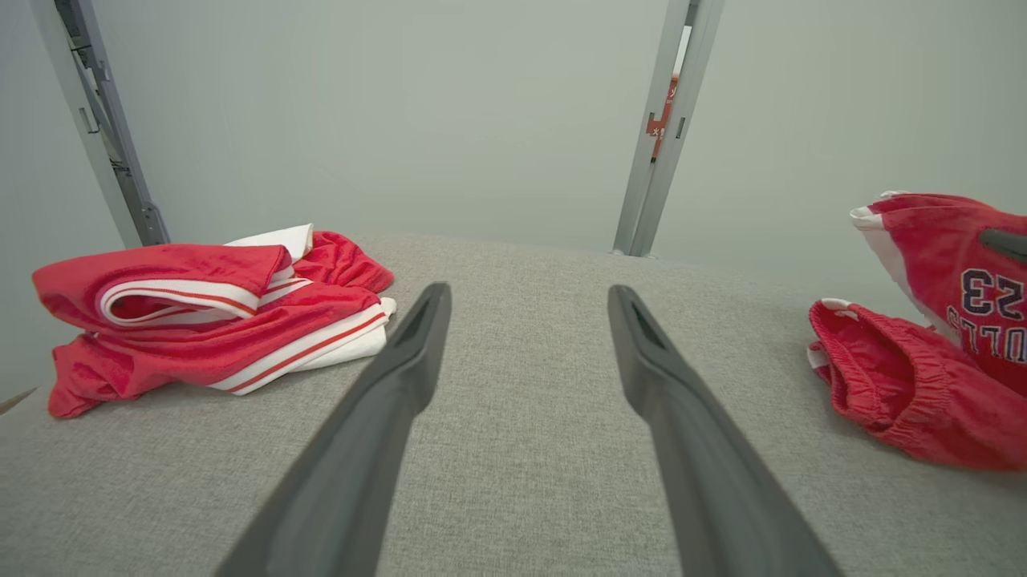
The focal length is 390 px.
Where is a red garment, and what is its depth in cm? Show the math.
Location: (201, 315)
Opposite edges: (207, 246), (226, 390)
Size in pixels = √((226 - 207)² + (390 - 246)²) = 145 px
Actual size ≈ 9.3 cm
Depth = focal length · actual size / size in pixels = 390 · 9.3 / 145 = 25.0 cm
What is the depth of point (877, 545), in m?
0.19
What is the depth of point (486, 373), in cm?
27.0
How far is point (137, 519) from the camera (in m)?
0.18
